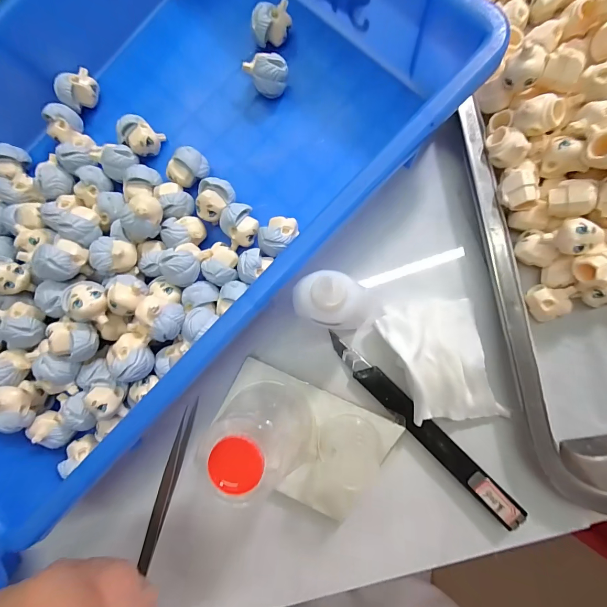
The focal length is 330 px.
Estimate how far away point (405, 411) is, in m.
0.20
